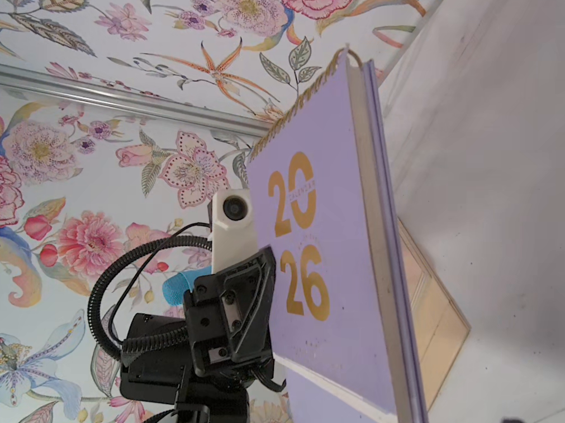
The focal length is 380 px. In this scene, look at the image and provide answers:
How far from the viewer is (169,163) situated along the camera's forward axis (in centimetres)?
90.1

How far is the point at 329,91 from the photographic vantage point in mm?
147

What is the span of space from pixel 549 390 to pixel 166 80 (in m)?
0.793

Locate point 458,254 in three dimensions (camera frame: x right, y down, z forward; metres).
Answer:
(0.170, 0.039, 0.336)

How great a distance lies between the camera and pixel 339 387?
172mm

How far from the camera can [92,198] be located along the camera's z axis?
34.01 inches

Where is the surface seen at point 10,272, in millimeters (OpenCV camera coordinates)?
(-509, 115, 815)

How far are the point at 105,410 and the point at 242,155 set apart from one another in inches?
22.37

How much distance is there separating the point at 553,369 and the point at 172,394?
0.955 ft

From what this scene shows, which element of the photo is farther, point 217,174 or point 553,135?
point 217,174

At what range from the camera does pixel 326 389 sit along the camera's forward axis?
0.617 feet

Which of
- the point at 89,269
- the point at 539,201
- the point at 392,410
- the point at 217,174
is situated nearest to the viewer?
the point at 392,410

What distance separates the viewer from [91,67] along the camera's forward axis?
0.811 metres

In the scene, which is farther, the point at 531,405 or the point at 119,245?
the point at 119,245

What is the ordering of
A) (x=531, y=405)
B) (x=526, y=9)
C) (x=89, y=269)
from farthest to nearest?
1. (x=89, y=269)
2. (x=526, y=9)
3. (x=531, y=405)

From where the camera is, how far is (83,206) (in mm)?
858

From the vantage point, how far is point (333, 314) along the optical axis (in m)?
0.171

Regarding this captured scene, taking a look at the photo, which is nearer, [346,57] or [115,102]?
[346,57]

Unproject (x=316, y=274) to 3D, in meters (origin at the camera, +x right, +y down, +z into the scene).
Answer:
(0.018, 0.029, 0.182)

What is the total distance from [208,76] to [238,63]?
8.2 cm

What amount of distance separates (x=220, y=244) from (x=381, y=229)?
0.212 meters

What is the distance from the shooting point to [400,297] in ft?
0.426

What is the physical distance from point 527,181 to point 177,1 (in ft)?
1.779
